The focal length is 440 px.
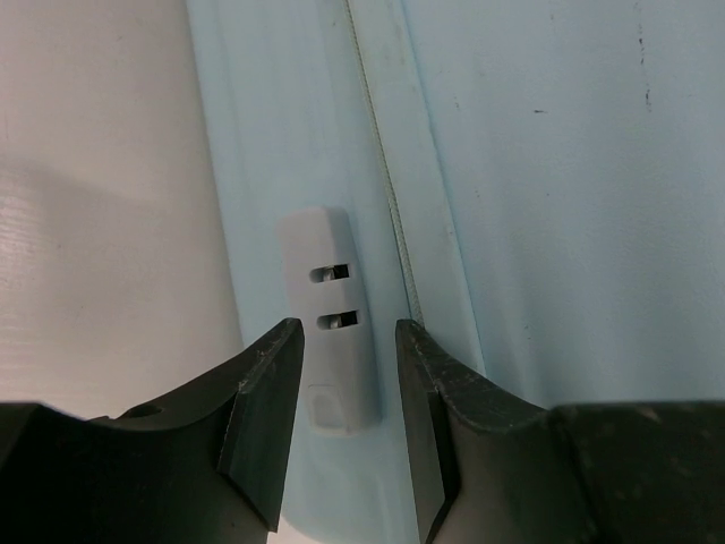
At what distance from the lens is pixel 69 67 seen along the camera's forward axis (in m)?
0.18

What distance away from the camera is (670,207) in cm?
10.6

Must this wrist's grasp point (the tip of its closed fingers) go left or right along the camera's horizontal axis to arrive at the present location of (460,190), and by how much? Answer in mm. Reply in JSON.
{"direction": "right", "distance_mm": 35}

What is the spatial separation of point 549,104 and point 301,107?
95mm

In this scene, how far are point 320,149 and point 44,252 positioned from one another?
11.1 centimetres

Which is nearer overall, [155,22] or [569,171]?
[569,171]

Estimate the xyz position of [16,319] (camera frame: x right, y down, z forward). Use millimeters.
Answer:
(-125, 14, 156)

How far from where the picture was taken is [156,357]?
7.55 inches

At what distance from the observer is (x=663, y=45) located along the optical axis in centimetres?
10.6

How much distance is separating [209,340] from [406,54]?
149 millimetres

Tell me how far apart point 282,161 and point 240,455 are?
0.13 m

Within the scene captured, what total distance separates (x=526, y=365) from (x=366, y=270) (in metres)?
0.06

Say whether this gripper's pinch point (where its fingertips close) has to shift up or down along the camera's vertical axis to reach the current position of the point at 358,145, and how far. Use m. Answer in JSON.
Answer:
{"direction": "up", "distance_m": 0.063}

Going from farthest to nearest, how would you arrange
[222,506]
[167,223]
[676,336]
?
[167,223] → [676,336] → [222,506]

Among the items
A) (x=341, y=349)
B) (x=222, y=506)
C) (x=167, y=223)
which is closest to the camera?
(x=222, y=506)

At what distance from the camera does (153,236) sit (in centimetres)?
19.8

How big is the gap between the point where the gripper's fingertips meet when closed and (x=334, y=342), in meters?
0.009

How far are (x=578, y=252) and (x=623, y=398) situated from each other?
39 millimetres

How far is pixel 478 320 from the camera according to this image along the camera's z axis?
134 millimetres

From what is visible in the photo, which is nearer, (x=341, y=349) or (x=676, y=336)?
(x=676, y=336)

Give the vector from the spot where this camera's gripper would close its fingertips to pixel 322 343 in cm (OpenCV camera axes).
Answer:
(-0.9, 0.7, 0.6)

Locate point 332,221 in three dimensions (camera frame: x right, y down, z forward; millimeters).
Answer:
(-12, -20, 155)

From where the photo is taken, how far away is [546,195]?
12.1 cm

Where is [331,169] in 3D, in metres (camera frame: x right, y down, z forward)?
(-0.013, -0.041, 0.165)

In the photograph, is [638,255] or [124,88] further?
[124,88]

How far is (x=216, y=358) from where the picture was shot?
210 millimetres

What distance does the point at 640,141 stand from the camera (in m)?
0.11
